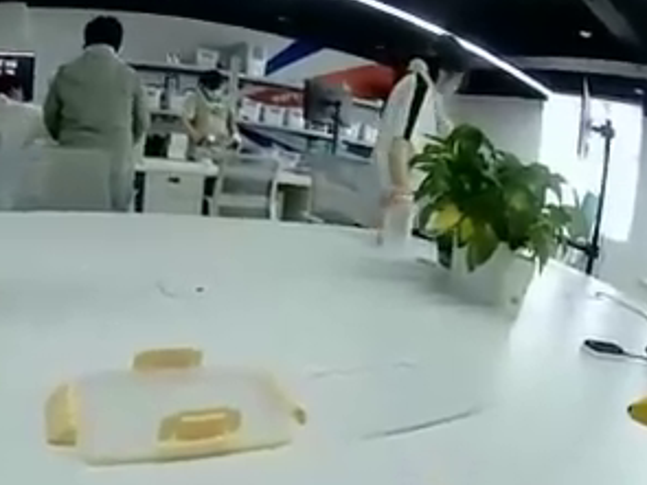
Q: what is distance between the surface at x=461, y=295 and the surface at x=71, y=260
A: 74.4 cm
Q: The surface at x=161, y=437: less than 60 cm from camera?
A: Yes
Q: What's the range from the camera to the surface at x=123, y=268?
A: 67.8 cm
Q: closer one? the surface at x=75, y=253 / the surface at x=174, y=97
A: The surface at x=75, y=253
